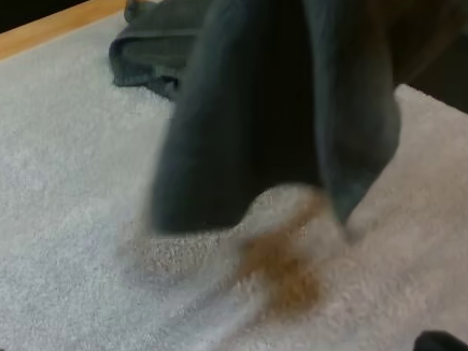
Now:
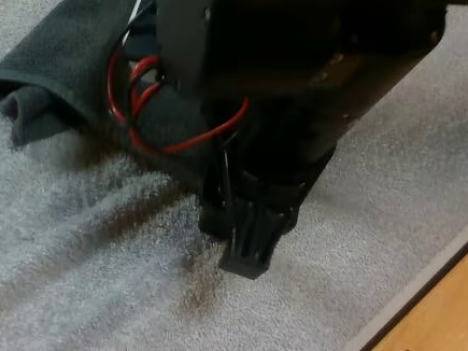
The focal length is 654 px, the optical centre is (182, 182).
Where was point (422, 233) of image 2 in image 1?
out of view
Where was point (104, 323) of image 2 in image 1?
out of view
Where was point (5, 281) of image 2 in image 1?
out of view
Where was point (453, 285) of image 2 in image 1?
out of view
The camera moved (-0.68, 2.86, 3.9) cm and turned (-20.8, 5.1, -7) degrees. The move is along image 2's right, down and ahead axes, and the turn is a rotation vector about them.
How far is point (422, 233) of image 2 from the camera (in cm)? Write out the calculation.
Match in image 1: out of view, so can't triangulate
Estimated depth ≈ 41.1 cm
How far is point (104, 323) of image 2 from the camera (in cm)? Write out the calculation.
Match in image 1: out of view, so can't triangulate
Estimated depth ≈ 35.2 cm
